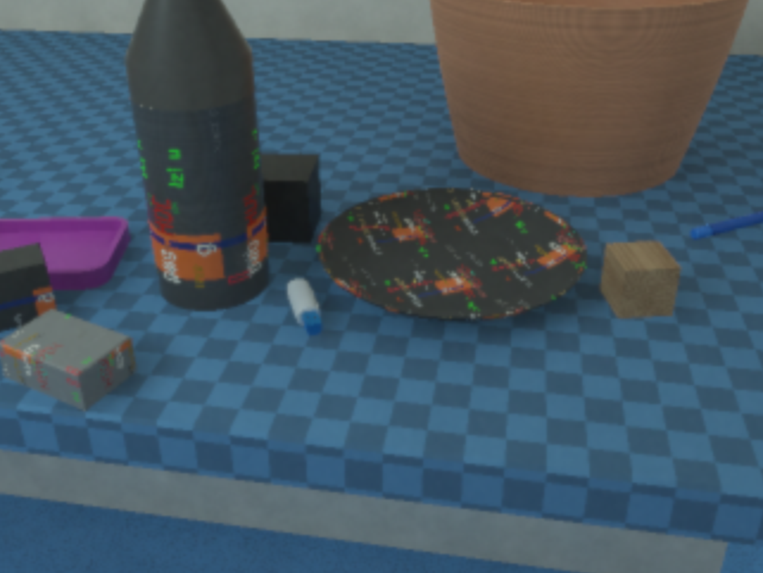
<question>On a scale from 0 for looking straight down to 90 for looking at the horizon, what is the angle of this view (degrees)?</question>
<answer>59°</answer>
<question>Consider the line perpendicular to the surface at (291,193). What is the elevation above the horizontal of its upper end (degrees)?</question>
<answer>2°</answer>
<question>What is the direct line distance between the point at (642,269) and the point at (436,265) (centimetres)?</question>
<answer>12 cm</answer>
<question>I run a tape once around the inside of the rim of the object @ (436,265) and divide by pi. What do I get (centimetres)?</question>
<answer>15 cm</answer>
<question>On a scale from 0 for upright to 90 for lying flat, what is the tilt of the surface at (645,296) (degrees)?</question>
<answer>0°</answer>
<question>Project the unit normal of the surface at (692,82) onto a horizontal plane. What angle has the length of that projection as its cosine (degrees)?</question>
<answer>12°</answer>
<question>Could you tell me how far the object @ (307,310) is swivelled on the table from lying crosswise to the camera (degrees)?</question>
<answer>74°</answer>
